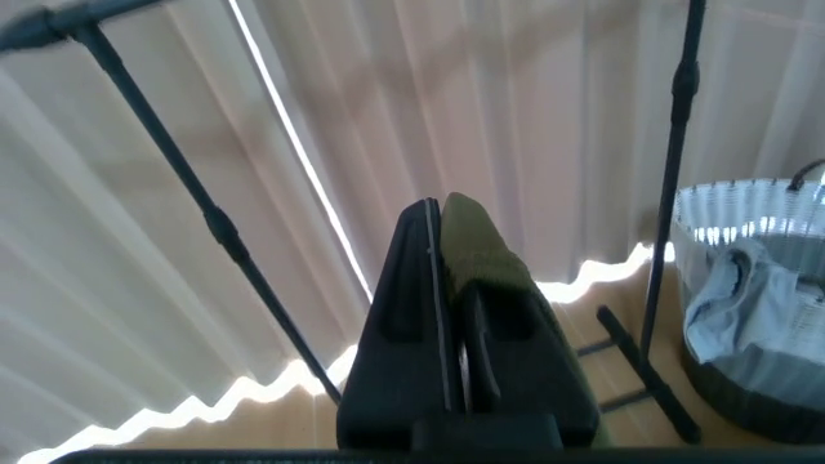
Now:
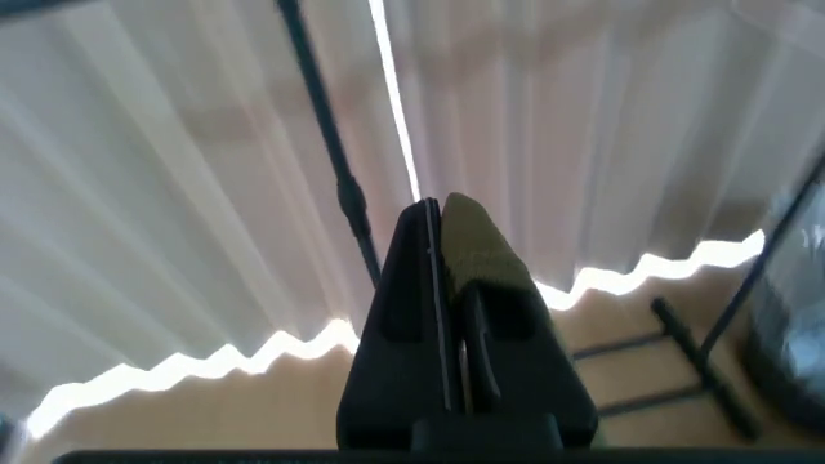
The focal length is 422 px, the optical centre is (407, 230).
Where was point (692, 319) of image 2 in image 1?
[635, 325]
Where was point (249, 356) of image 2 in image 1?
[212, 405]
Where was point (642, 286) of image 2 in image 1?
[587, 294]
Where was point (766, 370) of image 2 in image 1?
[699, 366]
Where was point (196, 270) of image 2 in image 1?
[143, 320]
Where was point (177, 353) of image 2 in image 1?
[143, 410]
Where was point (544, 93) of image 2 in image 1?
[435, 123]
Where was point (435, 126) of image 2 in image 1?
[339, 164]
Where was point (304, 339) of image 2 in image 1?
[264, 383]
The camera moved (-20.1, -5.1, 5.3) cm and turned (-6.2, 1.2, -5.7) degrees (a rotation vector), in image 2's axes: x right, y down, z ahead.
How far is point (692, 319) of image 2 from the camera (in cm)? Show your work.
In image 1: (635, 325)
Lens distortion: small
Corrected for the turn = (635, 325) rotated by (6.2, -1.2, 5.7) degrees = (611, 298)
Disparity in x = 611 - 692 = -81 px
Pixels from centre = 611 - 407 = 204 px
Depth = (focal length × move right - pixels from centre × move ahead) / disparity = (422 × (-20.1) - 204 × 5.3) / (-81) = (-8482.2 - 1081.2) / (-81) = -9563.4 / (-81) = 118.1 cm
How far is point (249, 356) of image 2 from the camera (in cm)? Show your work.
In image 1: (212, 405)
Lens distortion: small
Corrected for the turn = (212, 405) rotated by (6.2, -1.2, 5.7) degrees = (194, 335)
Disparity in x = 194 - 249 = -55 px
Pixels from centre = 194 - 407 = -213 px
Depth = (focal length × move right - pixels from centre × move ahead) / disparity = (422 × (-20.1) - (-213) × 5.3) / (-55) = (-8482.2 - (-1128.9)) / (-55) = -7353.3 / (-55) = 133.7 cm
